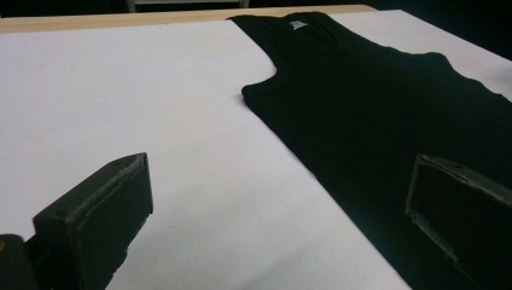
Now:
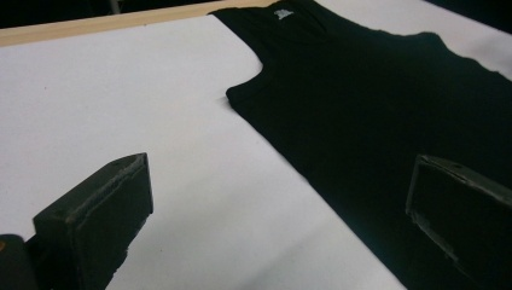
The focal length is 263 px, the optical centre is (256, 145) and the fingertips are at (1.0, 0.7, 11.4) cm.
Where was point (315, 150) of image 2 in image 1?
[325, 151]
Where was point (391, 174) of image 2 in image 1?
[396, 178]
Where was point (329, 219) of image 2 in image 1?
[337, 218]
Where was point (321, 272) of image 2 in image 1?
[327, 269]
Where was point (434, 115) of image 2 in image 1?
[438, 128]
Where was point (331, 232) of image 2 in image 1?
[338, 232]
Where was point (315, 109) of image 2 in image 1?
[326, 113]
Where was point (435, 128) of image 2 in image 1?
[438, 140]
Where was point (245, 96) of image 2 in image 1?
[259, 95]
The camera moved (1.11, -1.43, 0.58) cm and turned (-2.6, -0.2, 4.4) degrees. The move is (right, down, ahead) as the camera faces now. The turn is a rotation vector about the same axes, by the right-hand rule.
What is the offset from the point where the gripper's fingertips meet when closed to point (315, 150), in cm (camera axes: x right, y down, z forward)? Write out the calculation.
In image 1: (325, 151)
Lens distortion: small
Without the rotation = (325, 151) rotated by (2.6, 0.2, -4.4) degrees = (326, 134)
Shift in y = 134 − 150 = -16 px
Pixels from centre = 134 − 145 = -11 px
Depth = (focal length × move down − pixels from centre × move ahead) ÷ shift = (263 × (-1.43) − (-11) × 0.58) ÷ (-16) = (-376.09 − (-6.38)) ÷ (-16) = -369.71 ÷ (-16) = 23.1 cm
Right of the camera = (x − centre x) × depth ÷ focal length = (315 − 256) × 23.1 ÷ 263 = 5.2 cm
Down from the camera = (y − centre y) × depth ÷ focal length = (150 − 145) × 23.1 ÷ 263 = 0.4 cm
From the fingertips = (right, down, depth) − fingertips = (5.2, 0.4, 23.1) − (1.0, 0.7, 11.4) = (4.2, -0.3, 11.7) cm
Between the fingers? no
